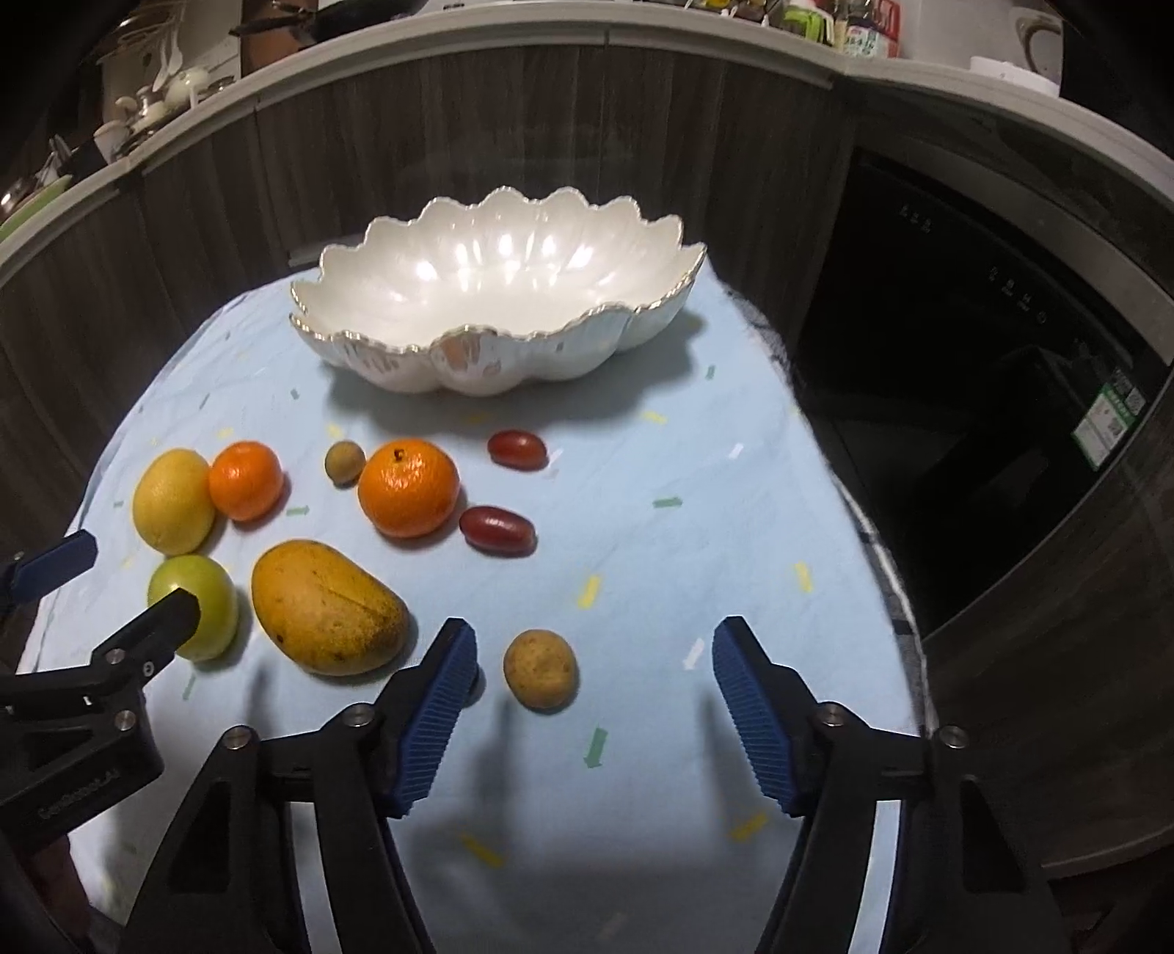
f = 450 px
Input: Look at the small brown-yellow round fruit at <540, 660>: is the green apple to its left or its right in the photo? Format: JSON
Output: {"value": "left"}
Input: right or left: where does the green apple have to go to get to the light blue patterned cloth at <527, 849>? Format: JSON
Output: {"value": "right"}
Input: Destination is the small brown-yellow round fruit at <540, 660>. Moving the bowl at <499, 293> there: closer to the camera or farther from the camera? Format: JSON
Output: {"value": "closer"}
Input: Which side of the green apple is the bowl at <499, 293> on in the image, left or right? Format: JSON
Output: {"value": "right"}
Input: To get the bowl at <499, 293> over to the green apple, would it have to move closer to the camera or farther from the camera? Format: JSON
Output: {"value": "closer"}
